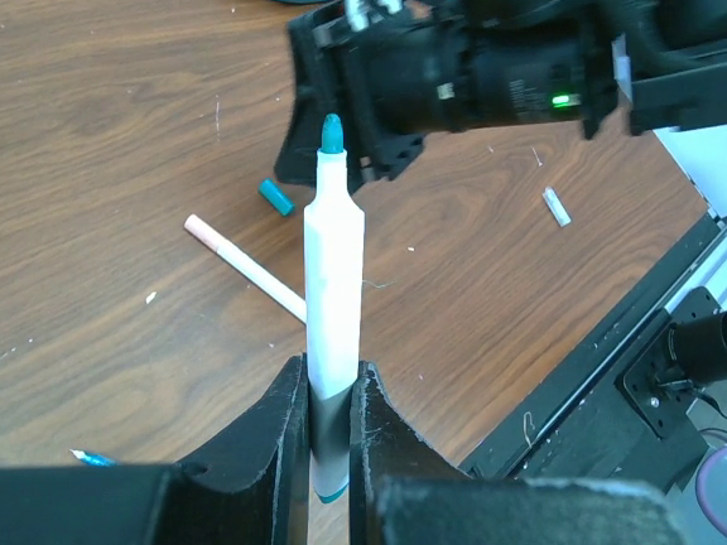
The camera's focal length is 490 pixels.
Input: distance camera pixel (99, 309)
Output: 31.5 centimetres
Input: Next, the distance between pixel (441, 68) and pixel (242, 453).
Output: 21.8 centimetres
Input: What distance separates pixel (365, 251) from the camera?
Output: 41.0 centimetres
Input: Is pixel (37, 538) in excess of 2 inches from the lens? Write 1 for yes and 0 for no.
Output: 0
